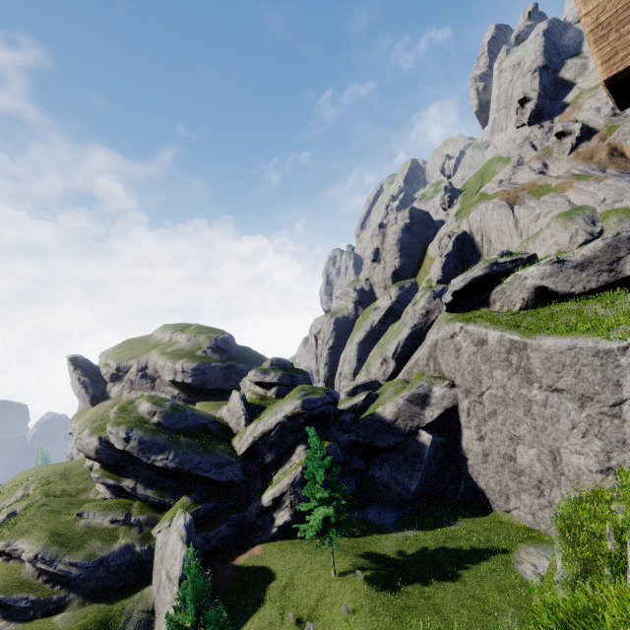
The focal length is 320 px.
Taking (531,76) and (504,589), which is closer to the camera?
(504,589)

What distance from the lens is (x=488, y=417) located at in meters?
29.1

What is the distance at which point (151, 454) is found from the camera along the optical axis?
3119 cm

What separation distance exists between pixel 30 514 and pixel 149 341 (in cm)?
4557

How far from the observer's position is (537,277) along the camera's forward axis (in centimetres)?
2866

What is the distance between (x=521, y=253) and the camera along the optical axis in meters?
32.7

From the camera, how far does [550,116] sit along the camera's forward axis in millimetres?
71812

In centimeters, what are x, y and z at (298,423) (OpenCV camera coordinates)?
(-162, 1083, 3136)

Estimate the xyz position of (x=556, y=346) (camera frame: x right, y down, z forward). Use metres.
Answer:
(17.23, 2.28, 22.45)

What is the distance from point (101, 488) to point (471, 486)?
3865 cm

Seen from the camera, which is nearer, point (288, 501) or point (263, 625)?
point (263, 625)

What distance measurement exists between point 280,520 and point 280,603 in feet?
22.1

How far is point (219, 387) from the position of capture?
189 feet

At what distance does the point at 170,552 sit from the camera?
2461 cm

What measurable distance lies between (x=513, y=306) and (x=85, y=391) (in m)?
72.9

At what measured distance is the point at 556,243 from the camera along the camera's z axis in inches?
1543

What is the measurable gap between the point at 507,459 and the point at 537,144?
235 ft

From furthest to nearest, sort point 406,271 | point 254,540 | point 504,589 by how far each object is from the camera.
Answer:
point 406,271 > point 254,540 > point 504,589

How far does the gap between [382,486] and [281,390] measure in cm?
1641

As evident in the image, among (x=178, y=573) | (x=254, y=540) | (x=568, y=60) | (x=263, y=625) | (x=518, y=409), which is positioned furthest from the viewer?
(x=568, y=60)

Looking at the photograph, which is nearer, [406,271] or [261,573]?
[261,573]

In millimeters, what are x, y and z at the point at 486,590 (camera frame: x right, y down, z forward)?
(11102, 17783, 20359)

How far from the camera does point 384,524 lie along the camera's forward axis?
30172 millimetres
